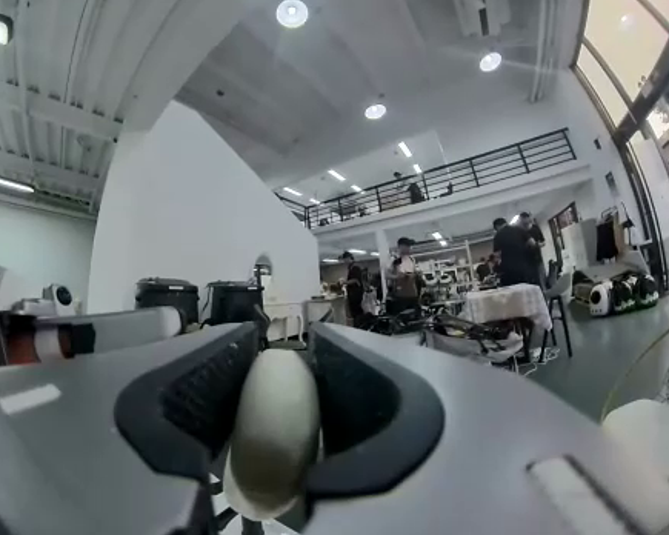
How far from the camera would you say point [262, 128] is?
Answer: About 6.118 meters.
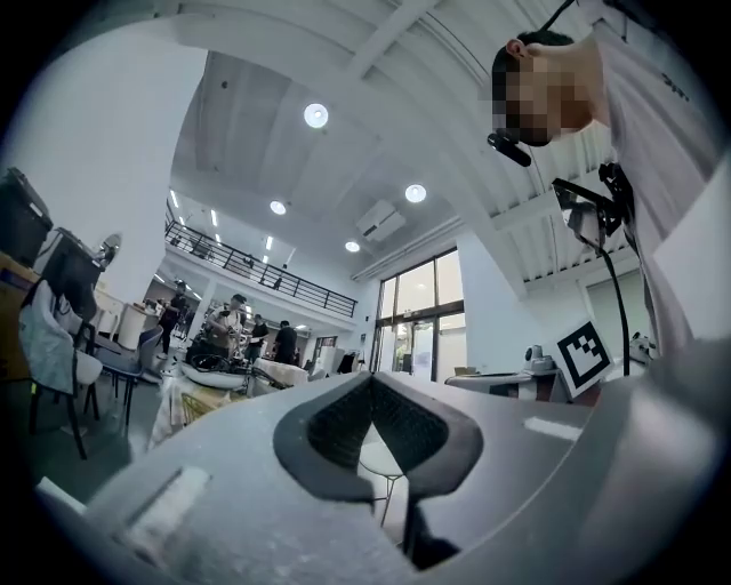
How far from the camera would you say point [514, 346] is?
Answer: About 2.479 meters.
